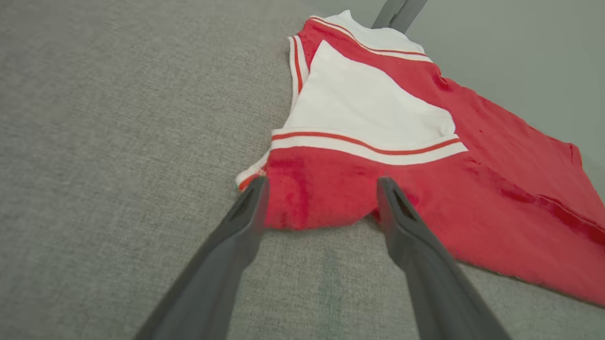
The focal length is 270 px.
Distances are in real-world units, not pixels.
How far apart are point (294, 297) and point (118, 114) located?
0.13m

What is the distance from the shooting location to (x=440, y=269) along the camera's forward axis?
66 millimetres

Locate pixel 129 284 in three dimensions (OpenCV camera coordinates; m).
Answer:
(-0.070, 0.046, 0.108)

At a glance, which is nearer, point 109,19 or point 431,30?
point 109,19

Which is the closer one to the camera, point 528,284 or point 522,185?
point 528,284

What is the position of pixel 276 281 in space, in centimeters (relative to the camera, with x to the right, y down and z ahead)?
(-1.2, 5.3, 12.7)

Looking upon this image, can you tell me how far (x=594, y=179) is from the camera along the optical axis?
373 mm

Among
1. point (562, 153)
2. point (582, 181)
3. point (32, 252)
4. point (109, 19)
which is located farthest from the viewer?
point (562, 153)

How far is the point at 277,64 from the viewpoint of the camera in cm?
21.3

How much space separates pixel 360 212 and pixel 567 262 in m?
0.20

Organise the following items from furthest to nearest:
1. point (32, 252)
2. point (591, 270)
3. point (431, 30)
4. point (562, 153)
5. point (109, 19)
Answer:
1. point (431, 30)
2. point (562, 153)
3. point (591, 270)
4. point (109, 19)
5. point (32, 252)

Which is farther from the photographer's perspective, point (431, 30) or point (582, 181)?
point (431, 30)

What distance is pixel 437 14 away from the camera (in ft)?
1.87

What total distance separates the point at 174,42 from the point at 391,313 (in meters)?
0.22

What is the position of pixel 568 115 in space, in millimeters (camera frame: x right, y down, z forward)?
(784, -160, 724)

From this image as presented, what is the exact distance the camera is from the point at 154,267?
0.11 meters

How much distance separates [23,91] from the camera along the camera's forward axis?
132 millimetres

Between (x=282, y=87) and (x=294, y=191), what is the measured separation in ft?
0.29

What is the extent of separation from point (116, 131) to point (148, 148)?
0.73 inches

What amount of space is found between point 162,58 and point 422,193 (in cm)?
19.3

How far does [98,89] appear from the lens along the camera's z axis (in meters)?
0.15

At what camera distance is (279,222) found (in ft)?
0.46

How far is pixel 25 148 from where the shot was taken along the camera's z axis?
11.9 cm
